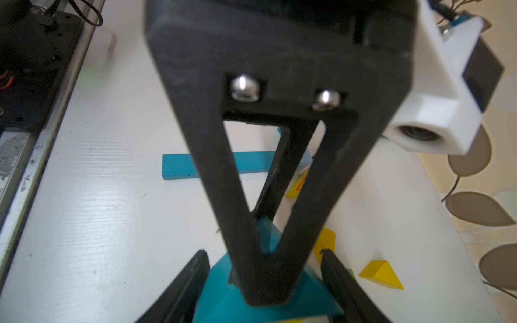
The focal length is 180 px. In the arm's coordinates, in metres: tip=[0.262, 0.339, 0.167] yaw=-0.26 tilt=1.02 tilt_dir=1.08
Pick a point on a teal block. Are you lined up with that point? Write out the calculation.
Teal block: pixel (221, 304)
Where the gripper would land if lowered vertically: (263, 261)
Error right in the image: about -0.023 m
Error up in the image: about -0.014 m
Image right, in the arm's axes = (cos(yaw), sin(yaw)) = (cos(-0.26), sin(-0.26)) = (0.966, -0.257)
Image up, in the arm's axes = (-sin(yaw), cos(yaw)) = (0.257, 0.966)
Move = error right * image right + error up * image up = -0.023 * (0.966, -0.257) + (-0.014) * (0.257, 0.966) = (-0.026, -0.008) m
Target = tip + move = (0.262, 0.339) + (-0.026, -0.008) = (0.236, 0.331) m
Distance to move = sqrt((-0.026)^2 + (-0.008)^2) = 0.027 m
Lined up (within 0.02 m)? 0.027 >= 0.02, so no
